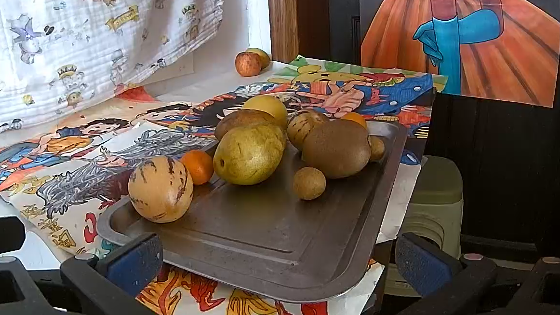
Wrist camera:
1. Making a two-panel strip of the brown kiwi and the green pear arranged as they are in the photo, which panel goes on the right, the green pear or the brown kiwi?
the brown kiwi
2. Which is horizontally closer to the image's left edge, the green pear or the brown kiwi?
the green pear
